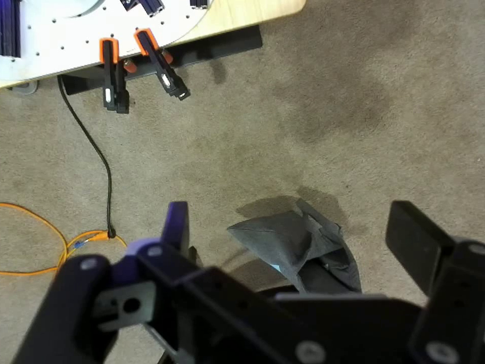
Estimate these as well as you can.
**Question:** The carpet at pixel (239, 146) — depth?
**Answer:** 1350 mm

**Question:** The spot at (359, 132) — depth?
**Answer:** 1369 mm

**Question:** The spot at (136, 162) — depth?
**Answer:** 1340 mm

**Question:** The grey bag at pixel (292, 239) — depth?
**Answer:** 919 mm

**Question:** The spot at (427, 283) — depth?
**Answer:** 135 mm

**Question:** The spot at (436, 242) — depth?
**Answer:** 131 mm

